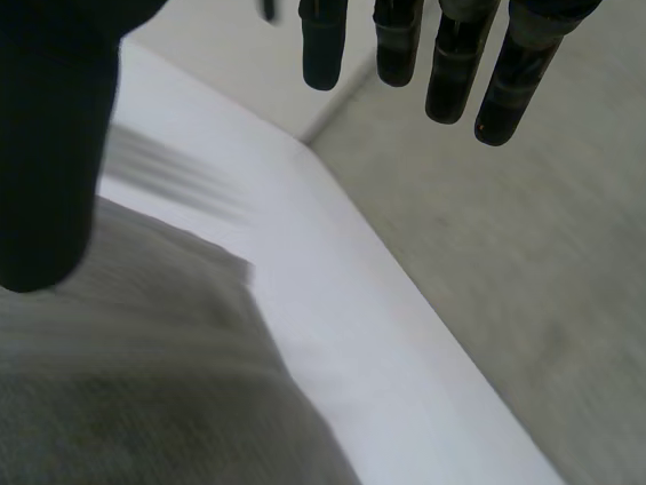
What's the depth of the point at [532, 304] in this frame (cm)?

62.3 cm

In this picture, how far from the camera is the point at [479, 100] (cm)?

74.0 cm

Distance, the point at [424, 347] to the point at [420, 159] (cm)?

36.3 cm

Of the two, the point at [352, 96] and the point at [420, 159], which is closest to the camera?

the point at [420, 159]

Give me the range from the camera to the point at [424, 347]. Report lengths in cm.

55.0 cm

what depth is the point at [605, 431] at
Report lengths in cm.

53.9 cm

